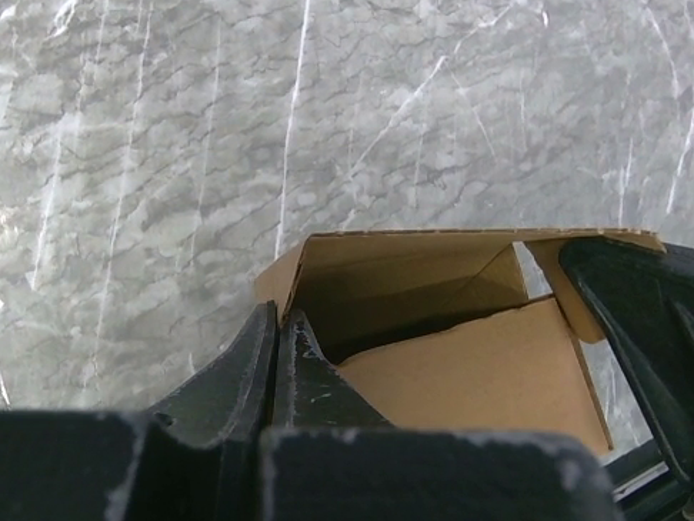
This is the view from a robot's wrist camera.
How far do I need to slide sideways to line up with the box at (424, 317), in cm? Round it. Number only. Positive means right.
5
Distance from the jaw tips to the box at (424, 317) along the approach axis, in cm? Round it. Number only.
3
